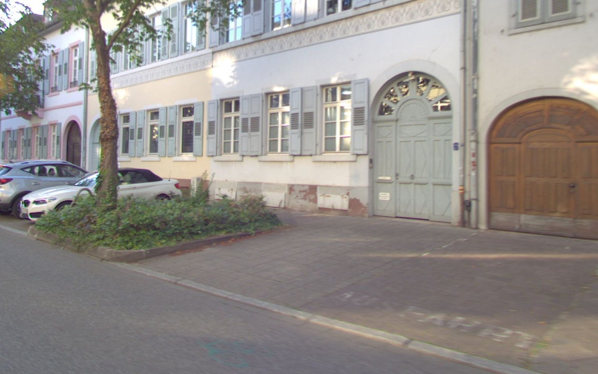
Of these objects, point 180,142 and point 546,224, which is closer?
point 546,224

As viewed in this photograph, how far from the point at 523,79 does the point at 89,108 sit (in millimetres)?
19951

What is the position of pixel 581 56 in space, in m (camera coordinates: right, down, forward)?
(5.43, -2.45, 8.95)

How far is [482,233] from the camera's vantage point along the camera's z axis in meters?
9.41

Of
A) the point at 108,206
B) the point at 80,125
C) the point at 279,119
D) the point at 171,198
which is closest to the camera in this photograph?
the point at 108,206

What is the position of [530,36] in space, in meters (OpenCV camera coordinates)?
(4.75, -3.02, 9.46)

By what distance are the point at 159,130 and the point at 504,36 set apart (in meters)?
13.1

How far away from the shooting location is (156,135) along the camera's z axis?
1858 cm

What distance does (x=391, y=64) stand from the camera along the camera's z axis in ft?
37.5

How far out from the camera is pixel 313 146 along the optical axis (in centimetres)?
1305

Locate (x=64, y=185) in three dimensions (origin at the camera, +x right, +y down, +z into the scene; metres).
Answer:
(-6.20, -0.03, 11.54)

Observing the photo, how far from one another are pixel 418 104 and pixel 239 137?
6222mm

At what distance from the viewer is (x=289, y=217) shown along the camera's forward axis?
465 inches

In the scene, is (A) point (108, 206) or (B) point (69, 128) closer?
(A) point (108, 206)

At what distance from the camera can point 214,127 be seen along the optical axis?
1582 centimetres

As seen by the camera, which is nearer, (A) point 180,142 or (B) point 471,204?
(B) point 471,204

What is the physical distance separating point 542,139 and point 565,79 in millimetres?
1224

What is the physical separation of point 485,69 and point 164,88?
12443 mm

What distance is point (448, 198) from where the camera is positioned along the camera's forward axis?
11.0 m

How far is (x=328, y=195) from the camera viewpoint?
12.8 metres

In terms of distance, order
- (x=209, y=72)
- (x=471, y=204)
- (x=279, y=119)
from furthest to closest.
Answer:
(x=209, y=72) > (x=279, y=119) > (x=471, y=204)

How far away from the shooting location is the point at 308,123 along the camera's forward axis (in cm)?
1312

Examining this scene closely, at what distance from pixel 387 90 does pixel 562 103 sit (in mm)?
3963
